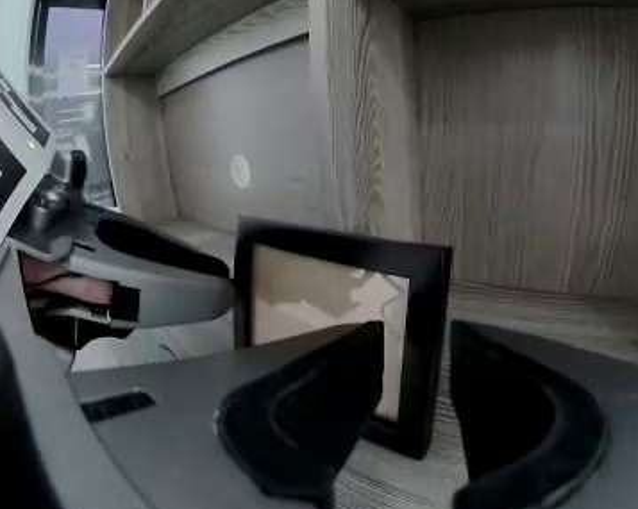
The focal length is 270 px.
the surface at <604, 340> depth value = 0.133 m
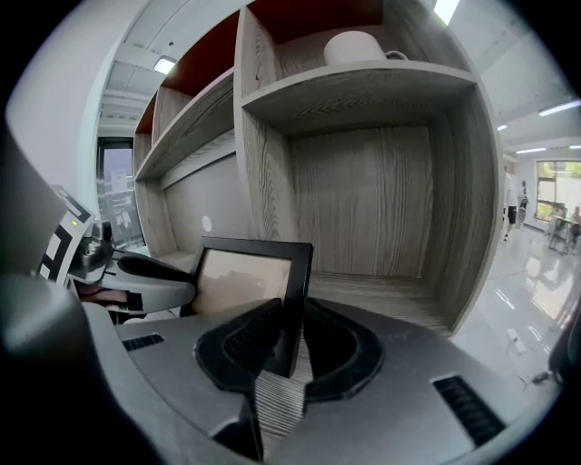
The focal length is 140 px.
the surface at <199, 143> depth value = 0.272 m
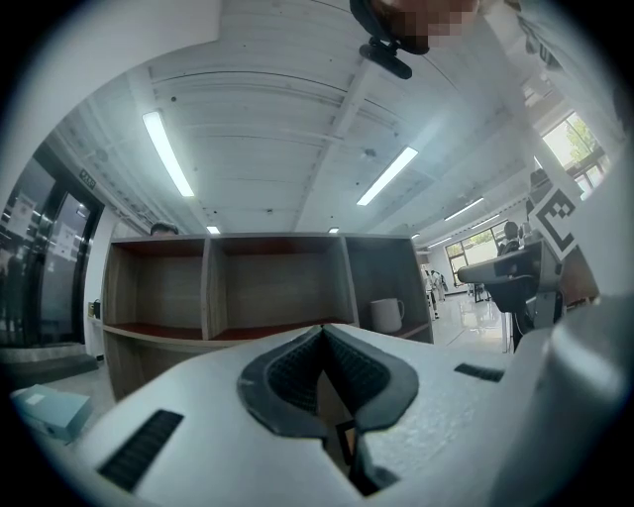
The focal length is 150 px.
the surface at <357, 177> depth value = 2.413 m
